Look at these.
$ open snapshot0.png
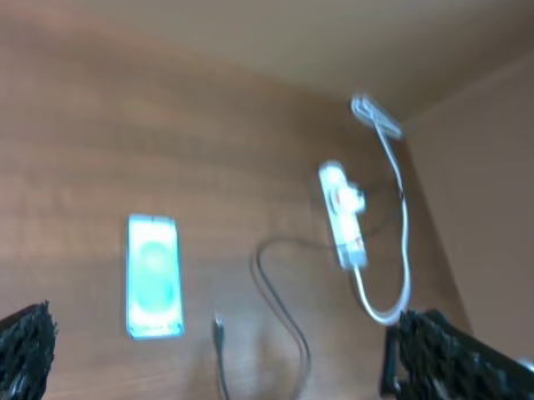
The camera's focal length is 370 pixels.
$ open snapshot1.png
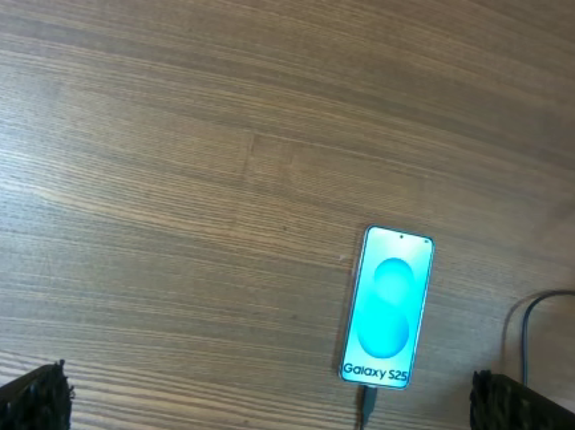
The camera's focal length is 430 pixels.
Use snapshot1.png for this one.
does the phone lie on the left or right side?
right
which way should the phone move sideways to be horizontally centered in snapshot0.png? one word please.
right
